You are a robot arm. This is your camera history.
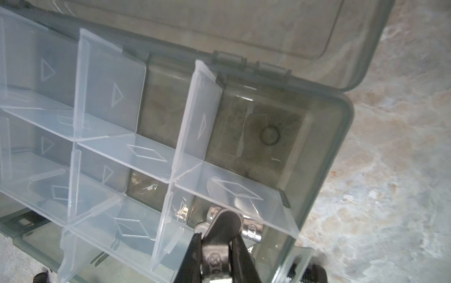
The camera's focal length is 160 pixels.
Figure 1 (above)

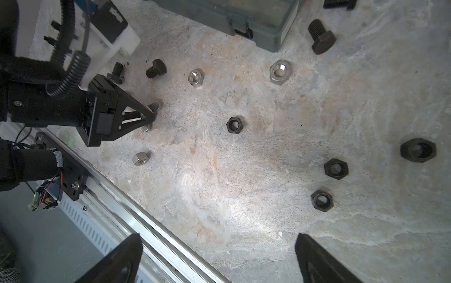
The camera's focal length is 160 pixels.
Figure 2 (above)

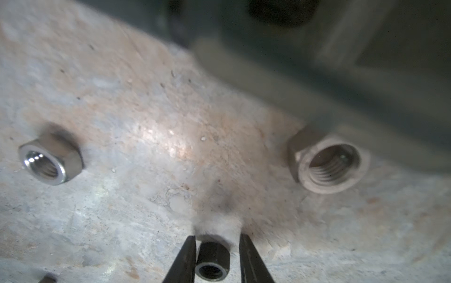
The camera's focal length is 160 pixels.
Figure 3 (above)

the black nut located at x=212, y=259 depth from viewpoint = 9.4 cm
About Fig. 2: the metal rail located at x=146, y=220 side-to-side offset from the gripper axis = Left 12.7 cm
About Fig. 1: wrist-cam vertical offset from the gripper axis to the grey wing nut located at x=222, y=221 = Up 1.5 cm
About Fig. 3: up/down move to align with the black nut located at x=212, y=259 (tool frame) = Down 0.7 cm
